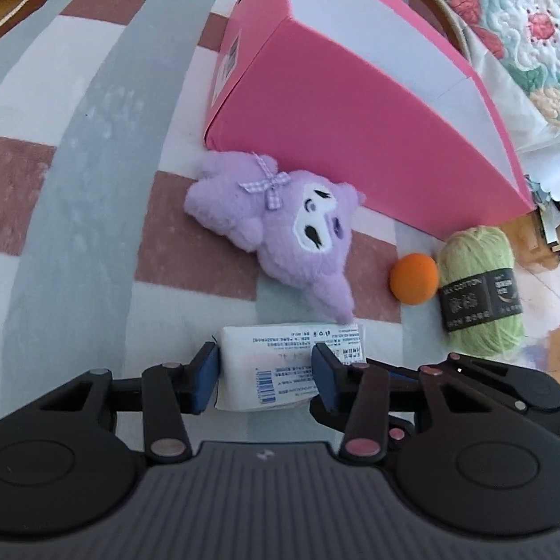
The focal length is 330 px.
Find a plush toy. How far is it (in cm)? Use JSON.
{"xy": [295, 231], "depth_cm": 17.6}
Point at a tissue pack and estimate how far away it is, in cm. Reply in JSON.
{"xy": [278, 369], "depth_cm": 15.3}
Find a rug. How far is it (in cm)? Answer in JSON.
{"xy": [38, 222], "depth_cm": 14.4}
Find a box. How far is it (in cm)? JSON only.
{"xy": [371, 133], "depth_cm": 17.8}
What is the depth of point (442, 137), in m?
0.17
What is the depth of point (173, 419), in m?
0.07
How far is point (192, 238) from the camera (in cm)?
18.6
